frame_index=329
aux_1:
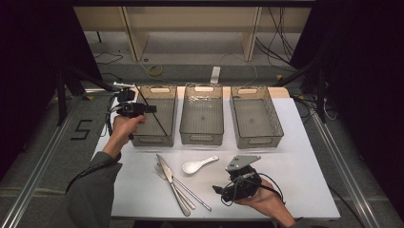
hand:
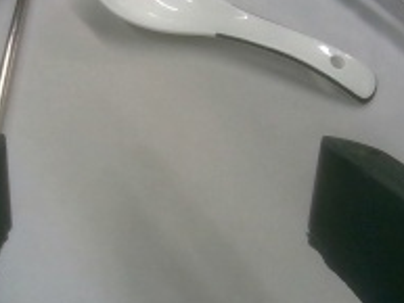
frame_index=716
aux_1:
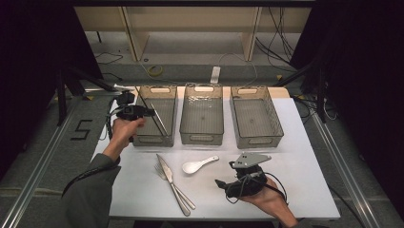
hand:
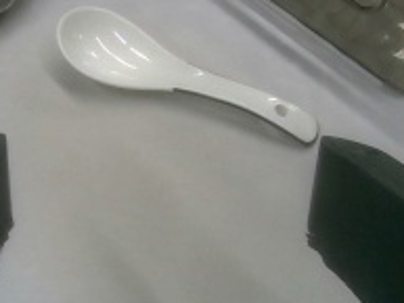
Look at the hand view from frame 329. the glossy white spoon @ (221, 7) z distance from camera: 0.205 metres
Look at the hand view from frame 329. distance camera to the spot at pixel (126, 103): 0.192 metres
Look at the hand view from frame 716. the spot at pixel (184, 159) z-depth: 0.212 metres
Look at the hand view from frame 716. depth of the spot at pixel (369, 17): 0.225 metres
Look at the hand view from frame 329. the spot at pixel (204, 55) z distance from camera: 0.206 metres
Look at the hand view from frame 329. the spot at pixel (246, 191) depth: 0.182 metres
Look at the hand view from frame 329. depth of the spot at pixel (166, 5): 0.205 metres
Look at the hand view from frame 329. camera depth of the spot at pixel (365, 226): 0.089 metres
